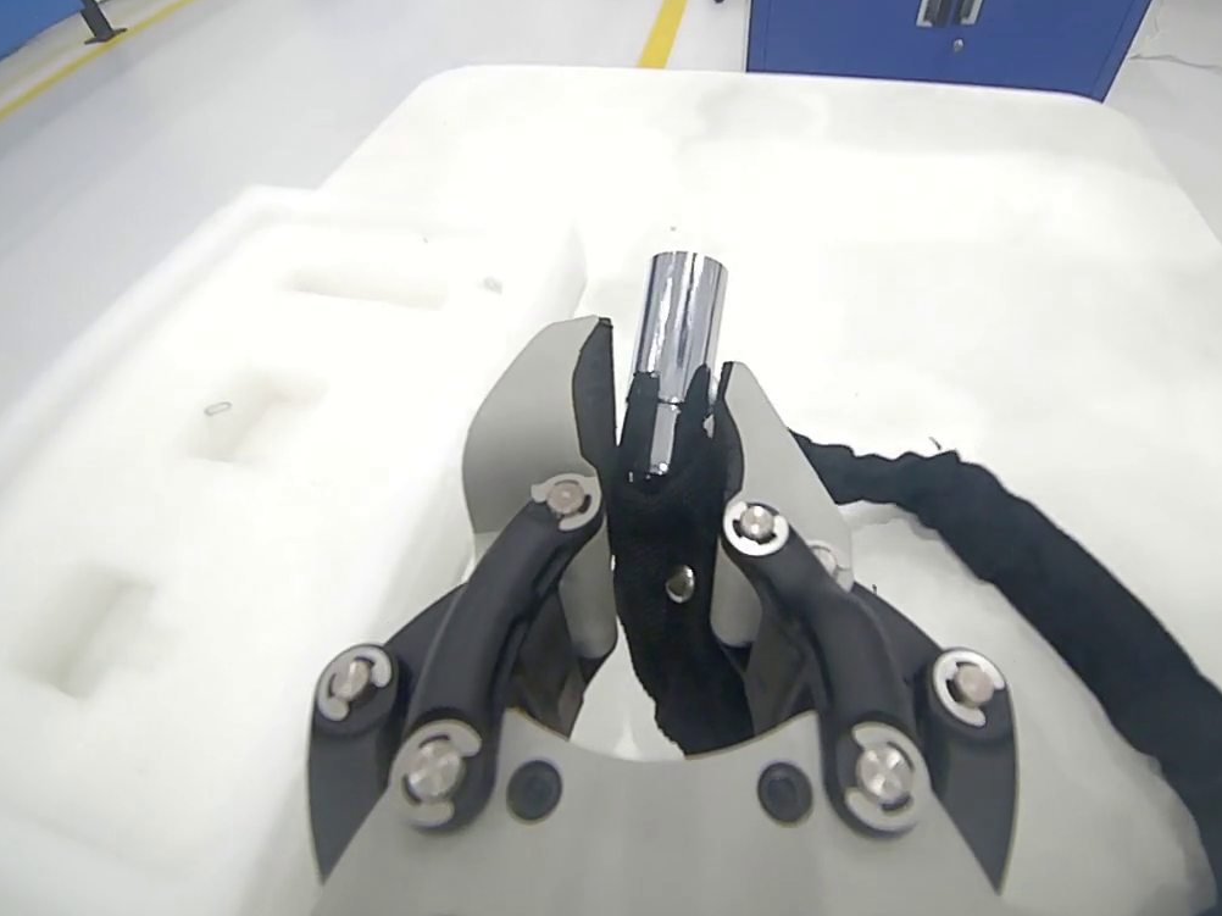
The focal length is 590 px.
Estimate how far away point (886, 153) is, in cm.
42.1
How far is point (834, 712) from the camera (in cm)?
6.4
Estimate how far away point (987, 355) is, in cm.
29.4
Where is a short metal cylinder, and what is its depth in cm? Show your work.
Position in the image: (682, 314)
Endpoints: (634, 359), (714, 370)
Size in pixels = sqrt((714 - 634)^2 + (370 - 359)^2) = 81 px
Actual size ≈ 1.8 cm
Distance from the camera = focal length * actual size / size in pixels = 590 * 1.8 / 81 = 13.1 cm
